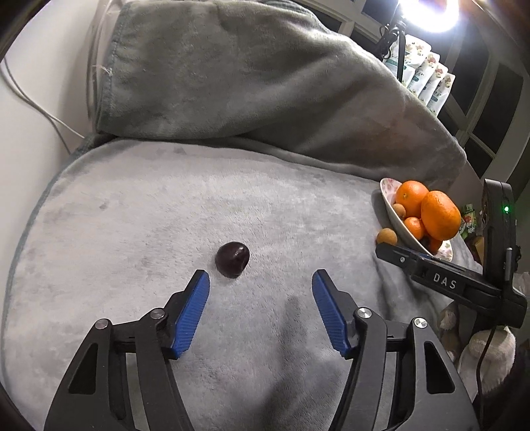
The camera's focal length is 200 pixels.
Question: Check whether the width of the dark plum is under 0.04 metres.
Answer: Yes.

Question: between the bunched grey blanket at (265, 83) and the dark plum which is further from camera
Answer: bunched grey blanket

